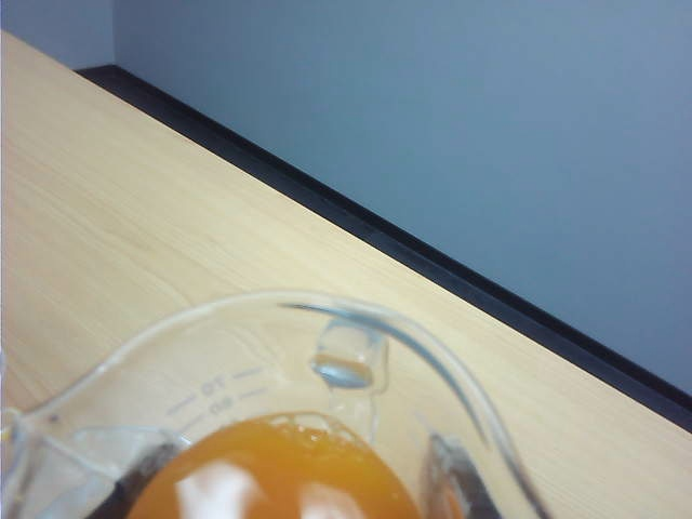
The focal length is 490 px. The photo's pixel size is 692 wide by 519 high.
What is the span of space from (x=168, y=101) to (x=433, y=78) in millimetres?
1224

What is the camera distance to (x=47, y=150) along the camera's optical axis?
56.3 cm

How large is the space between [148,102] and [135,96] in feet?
0.224

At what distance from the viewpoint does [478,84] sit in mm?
1455

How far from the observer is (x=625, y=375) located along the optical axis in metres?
1.730

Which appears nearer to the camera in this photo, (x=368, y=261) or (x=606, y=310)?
(x=368, y=261)

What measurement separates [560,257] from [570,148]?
383 mm

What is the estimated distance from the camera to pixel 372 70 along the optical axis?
5.188 ft

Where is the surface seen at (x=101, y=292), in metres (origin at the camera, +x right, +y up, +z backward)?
(-0.219, -0.030, -0.430)

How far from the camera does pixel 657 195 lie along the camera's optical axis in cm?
140.9

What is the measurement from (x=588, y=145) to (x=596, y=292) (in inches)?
20.44

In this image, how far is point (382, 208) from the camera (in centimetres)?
186.0

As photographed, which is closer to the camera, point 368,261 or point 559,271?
point 368,261

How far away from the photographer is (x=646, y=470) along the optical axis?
0.437 metres

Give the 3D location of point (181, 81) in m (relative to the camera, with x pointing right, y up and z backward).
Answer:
(-0.704, 0.726, -2.034)

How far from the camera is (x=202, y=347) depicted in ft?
1.331

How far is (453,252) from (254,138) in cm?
91.4

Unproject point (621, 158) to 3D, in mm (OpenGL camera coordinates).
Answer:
(761, 281, -1398)

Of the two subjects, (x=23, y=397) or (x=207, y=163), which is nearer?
(x=23, y=397)

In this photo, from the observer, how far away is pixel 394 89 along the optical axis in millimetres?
1581

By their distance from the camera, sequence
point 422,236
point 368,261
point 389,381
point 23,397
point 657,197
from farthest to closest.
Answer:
point 422,236 → point 657,197 → point 368,261 → point 389,381 → point 23,397

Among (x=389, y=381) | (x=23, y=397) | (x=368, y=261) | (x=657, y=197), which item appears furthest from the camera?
(x=657, y=197)

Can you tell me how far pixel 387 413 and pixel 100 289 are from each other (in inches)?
10.69
